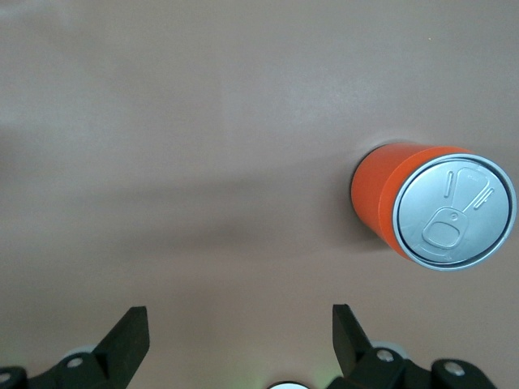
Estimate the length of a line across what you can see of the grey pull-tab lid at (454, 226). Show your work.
Real span ~ 16.3 cm
Opposite edges: (454, 154), (454, 269)
Apparent span = 269 - 154 = 115 px
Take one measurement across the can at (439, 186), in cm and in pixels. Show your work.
Real span ~ 16.5 cm
Opposite edges: (407, 257), (457, 147)
Apparent span = sqrt((457 - 407)**2 + (257 - 147)**2) = 121 px
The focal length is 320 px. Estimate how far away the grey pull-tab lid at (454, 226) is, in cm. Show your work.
Distance = focal length * real span / apparent span = 320 * 16.3 / 115 = 45.4 cm
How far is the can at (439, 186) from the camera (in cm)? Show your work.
Distance = focal length * real span / apparent span = 320 * 16.5 / 121 = 43.6 cm
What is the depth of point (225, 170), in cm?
62.7
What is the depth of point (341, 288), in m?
0.669
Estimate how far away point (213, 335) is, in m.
0.705
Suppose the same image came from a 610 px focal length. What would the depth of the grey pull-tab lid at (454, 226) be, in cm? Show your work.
Distance = focal length * real span / apparent span = 610 * 16.3 / 115 = 86.5 cm
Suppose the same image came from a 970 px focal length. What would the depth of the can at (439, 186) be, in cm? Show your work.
Distance = focal length * real span / apparent span = 970 * 16.5 / 121 = 132.3 cm
